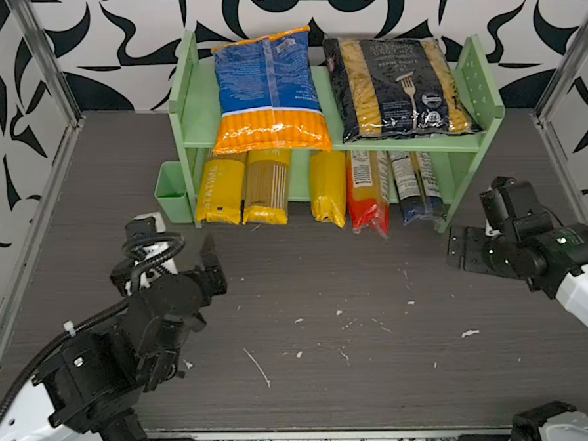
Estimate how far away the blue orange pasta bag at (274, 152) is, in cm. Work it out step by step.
Actual size ~ 18.7 cm
Edges: (214, 154), (333, 150)
Size in pixels = sqrt((333 - 214)**2 + (154 - 150)**2) = 119 px
Focal length ~ 500 px
Depth = focal length * actual size / size in pixels = 500 * 18.7 / 119 = 78.6 cm
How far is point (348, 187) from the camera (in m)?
0.91
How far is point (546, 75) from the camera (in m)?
1.18
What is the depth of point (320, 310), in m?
0.92
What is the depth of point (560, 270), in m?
0.53
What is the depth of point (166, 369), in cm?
54.3
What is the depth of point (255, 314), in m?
0.91
